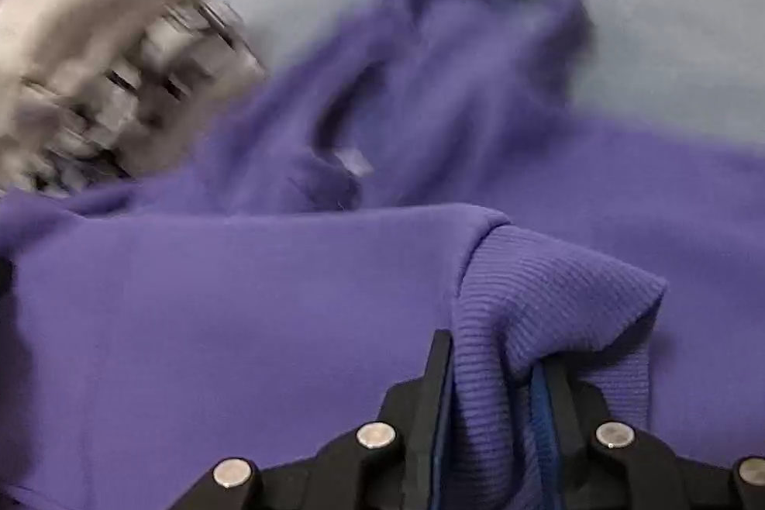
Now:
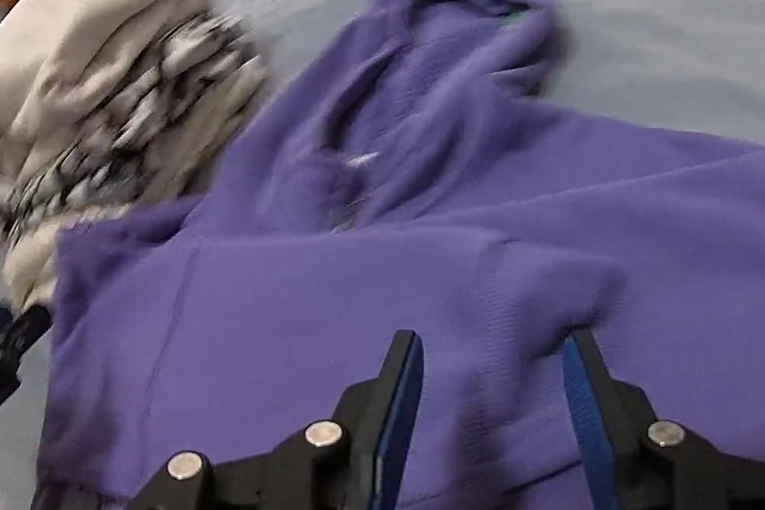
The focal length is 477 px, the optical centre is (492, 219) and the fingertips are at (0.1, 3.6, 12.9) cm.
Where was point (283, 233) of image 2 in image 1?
[244, 214]
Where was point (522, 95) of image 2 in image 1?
[541, 94]
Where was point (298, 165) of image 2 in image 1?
[281, 159]
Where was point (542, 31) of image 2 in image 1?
[565, 25]
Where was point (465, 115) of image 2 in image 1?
[476, 112]
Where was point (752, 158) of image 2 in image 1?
out of view
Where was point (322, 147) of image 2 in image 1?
[311, 142]
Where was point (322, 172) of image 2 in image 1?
[311, 170]
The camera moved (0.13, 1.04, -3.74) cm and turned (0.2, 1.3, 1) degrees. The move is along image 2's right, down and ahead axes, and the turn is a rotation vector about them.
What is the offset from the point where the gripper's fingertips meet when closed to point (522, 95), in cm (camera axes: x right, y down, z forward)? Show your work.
Match in image 1: (541, 94)
Lens distortion: small
With the camera's turn undone = (541, 94) rotated by (-0.2, -1.3, -1) degrees = (528, 95)
Disparity in x = 528 - 522 = 6 px, too small to triangulate
Estimated depth ≈ 28.1 cm
Right of the camera ≈ 1.8 cm
Down from the camera ≈ -7.5 cm
Offset = (right, down, depth) - fingertips = (1.8, -7.5, 28.1) - (0.1, 3.6, 12.9) = (1.7, -11.1, 15.2) cm
Would closing now pinch that exact spot? no
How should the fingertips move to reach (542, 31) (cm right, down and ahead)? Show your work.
Match in image 1: (565, 25)
Lens distortion: small
With the camera's turn undone = (565, 25) rotated by (-0.2, -1.3, -1) degrees = (551, 26)
Disparity in x = 551 - 542 = 9 px, too small to triangulate
Estimated depth ≈ 30.6 cm
Right of the camera ≈ 3.4 cm
Down from the camera ≈ -12.9 cm
Offset = (right, down, depth) - fingertips = (3.4, -12.9, 30.6) - (0.1, 3.6, 12.9) = (3.3, -16.5, 17.7) cm
Would closing now pinch that exact spot? no
